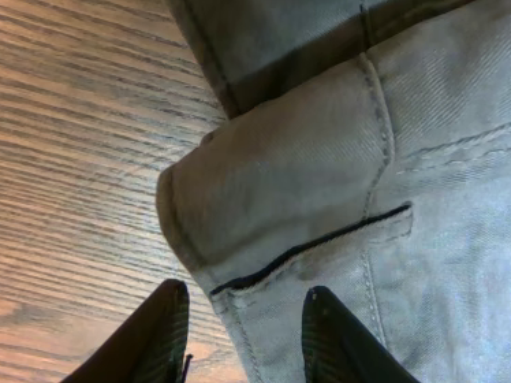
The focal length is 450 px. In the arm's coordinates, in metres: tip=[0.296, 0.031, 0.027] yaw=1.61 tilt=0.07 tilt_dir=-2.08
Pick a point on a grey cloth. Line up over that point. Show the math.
Grey cloth: pixel (436, 37)
Going straight down, the gripper lands at: (250, 246)
Gap right in the picture ≈ 0.042 m
Gap up in the picture ≈ 0.050 m
Picture right, in the arm's axes = (cos(yaw), sin(yaw)) = (cos(1.61), sin(1.61)) = (-0.039, 0.999)
Picture up, in the arm's axes = (-sin(yaw), cos(yaw)) = (-0.999, -0.039)
Move = gap right * picture right + gap up * picture up = 0.042 * (-0.039, 0.999) + 0.050 * (-0.999, -0.039) = (-0.052, 0.040) m
Goal = tip + move = (0.296, 0.031) + (-0.052, 0.040) = (0.244, 0.071) m
Distance to move = sqrt((-0.052)^2 + 0.040^2) = 0.066 m
Lined up to begin with (within 0.02 m)? 0.066 >= 0.02, so no
